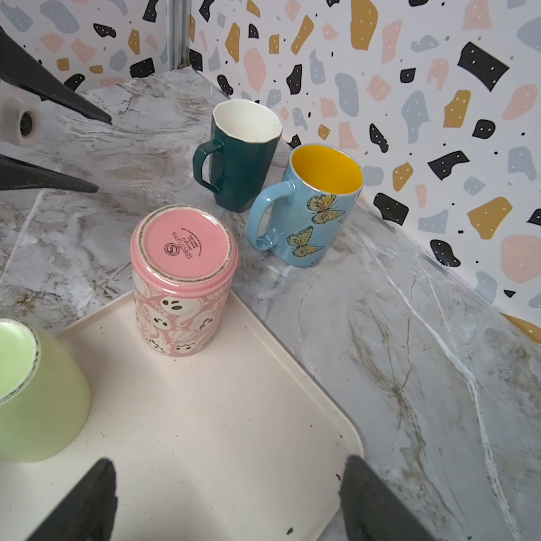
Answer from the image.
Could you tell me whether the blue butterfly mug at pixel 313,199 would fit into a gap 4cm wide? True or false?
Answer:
false
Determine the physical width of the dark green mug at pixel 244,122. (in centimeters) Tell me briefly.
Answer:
About 8cm, judging by the image.
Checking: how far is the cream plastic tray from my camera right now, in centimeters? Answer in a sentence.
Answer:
It's roughly 30cm from the lens.
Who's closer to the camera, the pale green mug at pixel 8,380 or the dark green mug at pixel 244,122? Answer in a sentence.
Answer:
The pale green mug is the nearer one.
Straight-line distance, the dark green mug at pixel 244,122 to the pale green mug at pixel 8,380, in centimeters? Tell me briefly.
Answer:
Just about 37cm.
